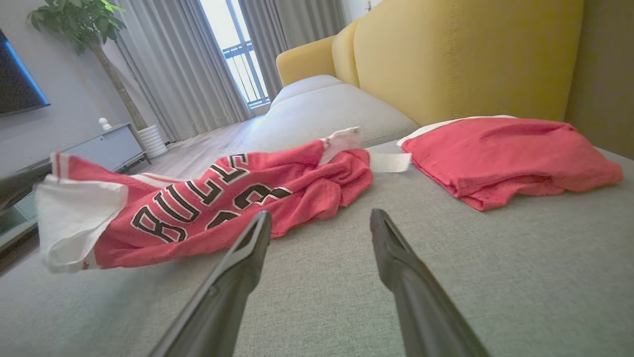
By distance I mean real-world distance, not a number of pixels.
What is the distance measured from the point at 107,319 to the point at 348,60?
1.737 metres

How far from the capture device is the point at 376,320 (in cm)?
17.1

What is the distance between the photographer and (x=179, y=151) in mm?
3018

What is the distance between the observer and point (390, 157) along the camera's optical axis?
33.1cm

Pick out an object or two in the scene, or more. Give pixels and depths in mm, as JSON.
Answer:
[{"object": "jersey", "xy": [207, 208], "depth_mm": 256}]

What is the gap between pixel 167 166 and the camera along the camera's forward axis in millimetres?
2478

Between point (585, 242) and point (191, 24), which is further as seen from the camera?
point (191, 24)

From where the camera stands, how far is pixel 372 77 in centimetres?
111.6

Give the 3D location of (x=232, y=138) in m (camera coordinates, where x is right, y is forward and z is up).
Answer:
(-0.980, 2.795, 0.682)

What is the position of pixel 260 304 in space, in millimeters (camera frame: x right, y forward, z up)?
(-48, 205, -90)

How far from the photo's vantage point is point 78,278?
315mm

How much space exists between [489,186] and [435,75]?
421 mm

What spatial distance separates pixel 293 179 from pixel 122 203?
0.619 ft

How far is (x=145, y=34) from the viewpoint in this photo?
3.111m

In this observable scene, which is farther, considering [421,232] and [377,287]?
[421,232]

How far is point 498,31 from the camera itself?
45.8cm

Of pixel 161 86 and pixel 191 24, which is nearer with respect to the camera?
pixel 191 24
